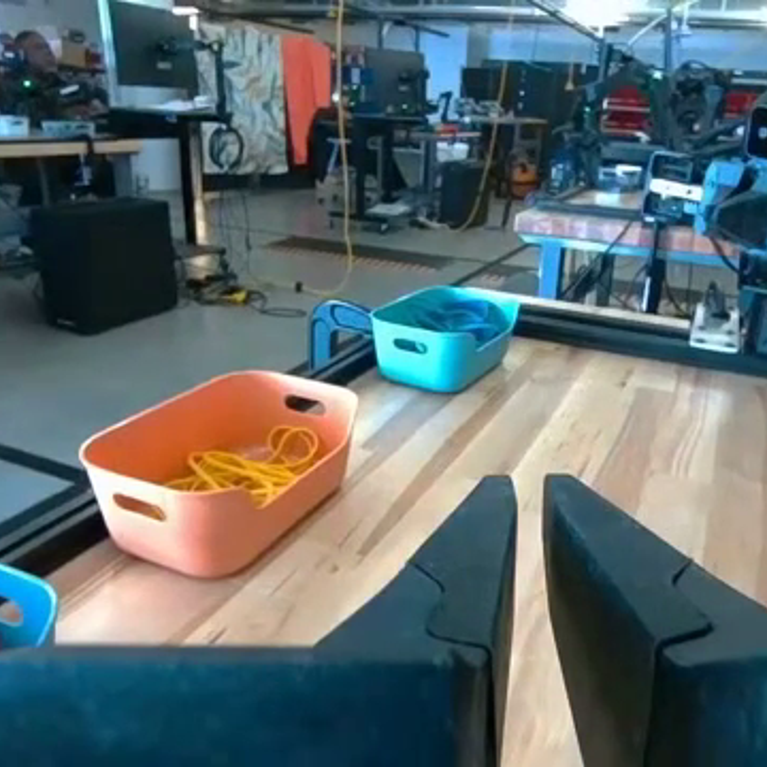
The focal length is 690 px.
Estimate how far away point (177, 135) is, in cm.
399.9
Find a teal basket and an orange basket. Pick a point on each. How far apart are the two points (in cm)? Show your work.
Teal basket: at (454, 316), depth ≈ 71.9 cm
Orange basket: at (199, 533), depth ≈ 34.0 cm
Difference in the image plane ≈ 18.8 cm
Depth difference = 71.9 - 34.0 = 37.9 cm
Total distance = √(difference in the image plane² + depth difference²) = √(18.8² + 37.9²) = 42.3 cm
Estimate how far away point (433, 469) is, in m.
0.487
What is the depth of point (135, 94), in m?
3.872
